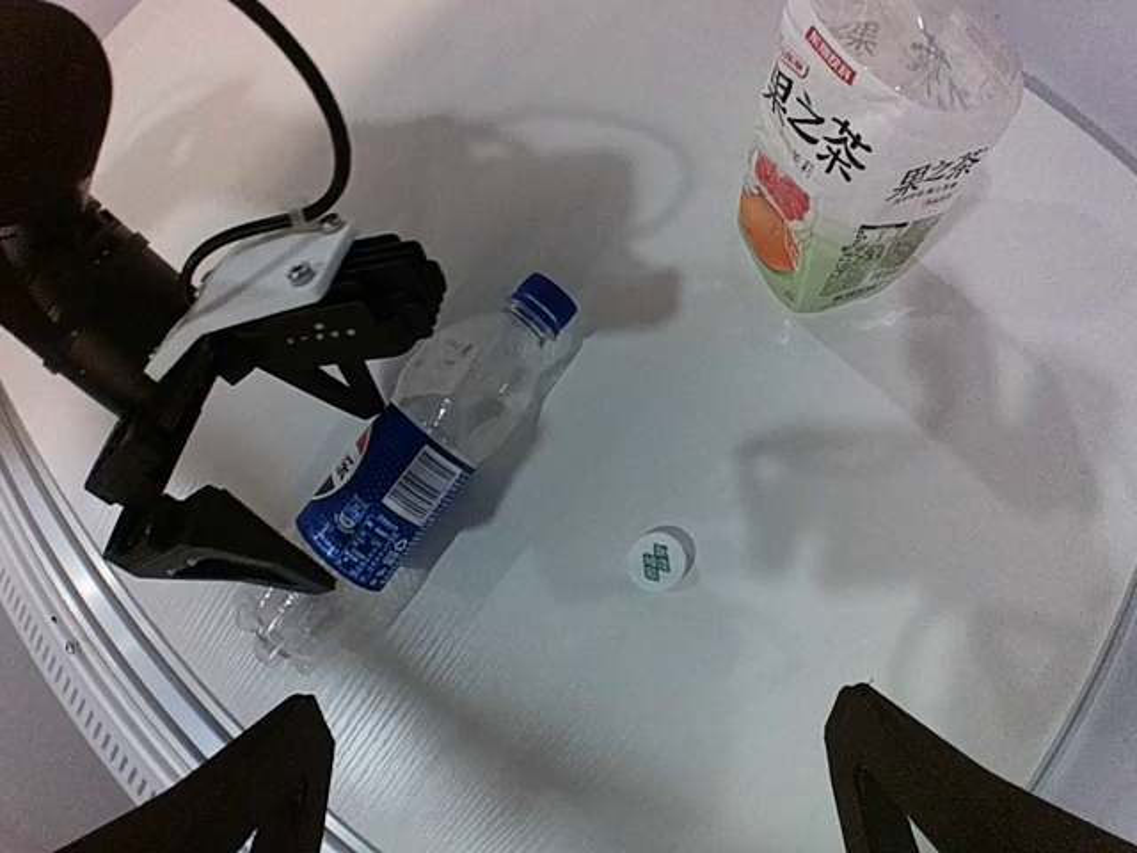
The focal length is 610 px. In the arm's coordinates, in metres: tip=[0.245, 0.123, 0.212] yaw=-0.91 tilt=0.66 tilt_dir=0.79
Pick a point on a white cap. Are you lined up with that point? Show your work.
White cap: pixel (661, 558)
Going straight down, the gripper lands at: (620, 619)
Gap right in the image ≈ 0.021 m
Gap up in the image ≈ 0.030 m
Image right, in the arm's axes = (cos(yaw), sin(yaw)) = (cos(-0.91), sin(-0.91)) = (0.614, -0.790)
Image up, in the arm's axes = (-sin(yaw), cos(yaw)) = (0.790, 0.614)
Move = gap right × image right + gap up × image up = 0.021 × (0.614, -0.790) + 0.030 × (0.790, 0.614) = (0.037, 0.002) m
Goal = tip + move = (0.245, 0.123) + (0.037, 0.002) = (0.282, 0.125) m
Distance to move = √(0.037² + 0.002²) = 0.037 m
Lined up (within 0.02 m)? 0.037 ≥ 0.02, so no
